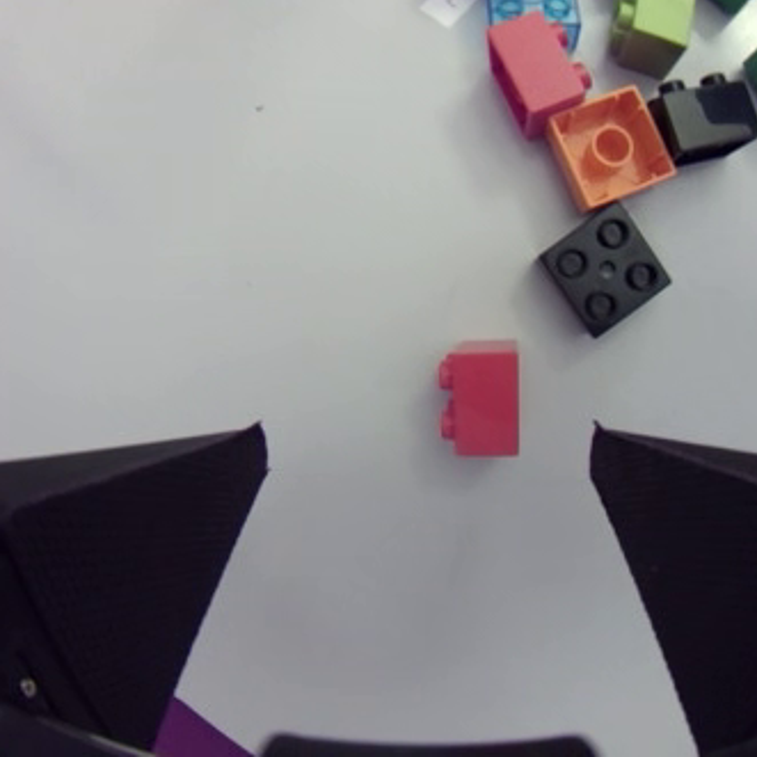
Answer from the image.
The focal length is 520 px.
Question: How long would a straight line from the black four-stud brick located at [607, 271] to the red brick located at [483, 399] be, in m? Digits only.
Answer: 0.055

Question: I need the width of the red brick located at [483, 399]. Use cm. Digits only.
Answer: 2.1

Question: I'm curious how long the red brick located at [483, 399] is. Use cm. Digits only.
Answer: 3.4

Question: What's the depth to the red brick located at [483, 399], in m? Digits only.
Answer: 0.148

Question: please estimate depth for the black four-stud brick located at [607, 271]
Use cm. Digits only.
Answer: 15.3

